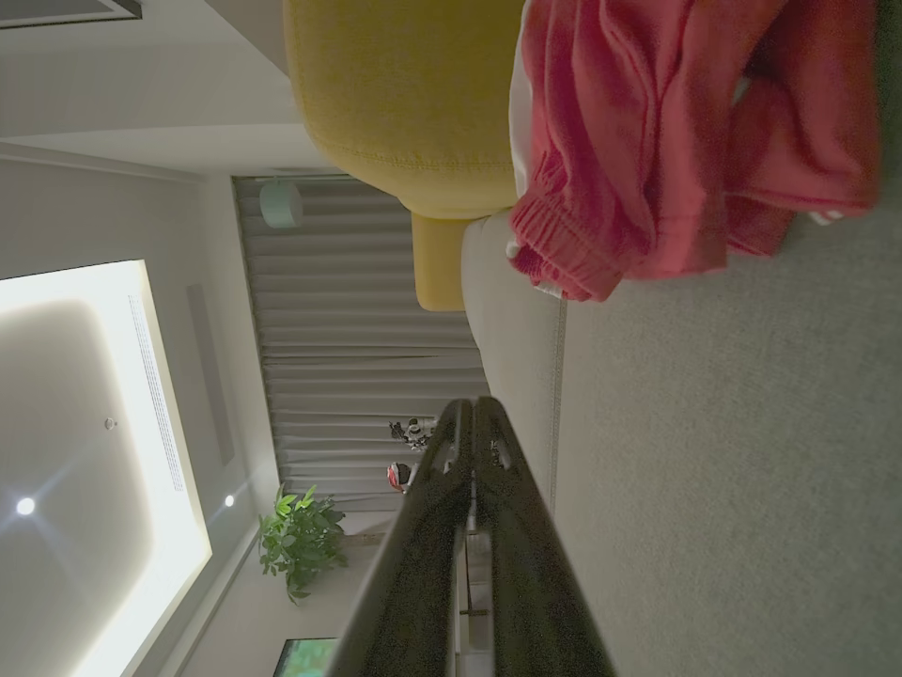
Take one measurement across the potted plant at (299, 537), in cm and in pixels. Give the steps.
Physical size ~ 66.3 cm
Endpoints: (264, 566), (334, 510)
Size in pixels = sqrt((334 - 264)**2 + (566 - 510)**2) = 90 px
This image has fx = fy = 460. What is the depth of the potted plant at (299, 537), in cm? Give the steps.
Depth = focal length * physical size / size in pixels = 460 * 66.3 / 90 = 338.9 cm
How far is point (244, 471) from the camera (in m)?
4.271
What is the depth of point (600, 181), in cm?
15.5
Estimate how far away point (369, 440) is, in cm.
427.7
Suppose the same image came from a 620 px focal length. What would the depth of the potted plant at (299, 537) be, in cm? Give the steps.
Depth = focal length * physical size / size in pixels = 620 * 66.3 / 90 = 456.7 cm
